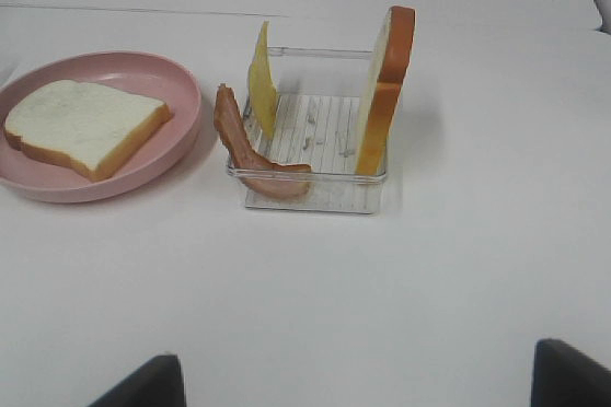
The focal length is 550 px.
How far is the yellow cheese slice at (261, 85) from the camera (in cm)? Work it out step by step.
True span ≈ 8.9 cm
Edges: (257, 39), (267, 136)
Apparent span = √((267 - 257)² + (136 - 39)²) = 98 px
Distance = focal length × true span / apparent span = 550 × 8.9 / 98 = 49.9 cm
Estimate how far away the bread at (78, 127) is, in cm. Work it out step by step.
True span ≈ 12.9 cm
Edges: (11, 110), (141, 144)
Apparent span = √((141 - 11)² + (144 - 110)²) = 134 px
Distance = focal length × true span / apparent span = 550 × 12.9 / 134 = 52.9 cm
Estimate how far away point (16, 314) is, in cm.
41.2
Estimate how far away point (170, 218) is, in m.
0.48
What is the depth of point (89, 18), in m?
0.68
